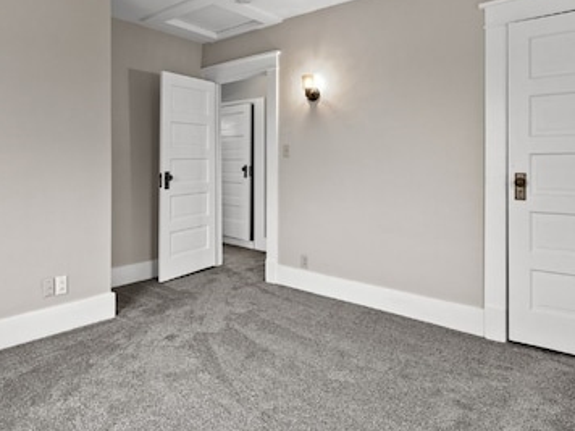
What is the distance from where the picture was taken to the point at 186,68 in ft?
15.0

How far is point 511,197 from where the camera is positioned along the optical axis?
295 cm

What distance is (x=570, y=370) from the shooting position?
266cm

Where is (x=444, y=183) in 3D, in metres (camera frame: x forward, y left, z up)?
(3.24, -1.13, 0.25)

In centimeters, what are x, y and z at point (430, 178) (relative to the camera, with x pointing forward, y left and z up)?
(331, -105, 29)

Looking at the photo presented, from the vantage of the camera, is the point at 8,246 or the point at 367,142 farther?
the point at 367,142

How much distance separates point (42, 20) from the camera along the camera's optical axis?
2.76 m

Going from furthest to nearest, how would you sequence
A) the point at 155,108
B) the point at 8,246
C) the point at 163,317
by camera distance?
the point at 155,108, the point at 163,317, the point at 8,246

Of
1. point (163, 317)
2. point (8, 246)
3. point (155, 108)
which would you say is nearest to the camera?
point (8, 246)

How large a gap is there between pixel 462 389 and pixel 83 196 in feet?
8.82

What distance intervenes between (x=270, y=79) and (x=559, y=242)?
2.73m

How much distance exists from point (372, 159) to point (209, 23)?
2087mm

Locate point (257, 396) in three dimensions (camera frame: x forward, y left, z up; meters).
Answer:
(2.28, 0.16, -0.88)

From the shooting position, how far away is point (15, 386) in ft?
7.54

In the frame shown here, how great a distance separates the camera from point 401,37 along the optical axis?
3.33 metres

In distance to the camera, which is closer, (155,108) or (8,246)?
(8,246)

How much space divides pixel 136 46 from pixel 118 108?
2.16 ft

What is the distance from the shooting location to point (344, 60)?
3670 mm

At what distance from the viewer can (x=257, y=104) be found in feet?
19.4

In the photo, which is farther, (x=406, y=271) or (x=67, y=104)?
(x=406, y=271)

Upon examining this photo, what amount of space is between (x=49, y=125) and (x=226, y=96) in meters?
3.67

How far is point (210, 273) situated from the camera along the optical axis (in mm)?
4586

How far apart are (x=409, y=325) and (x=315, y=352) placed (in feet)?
2.83
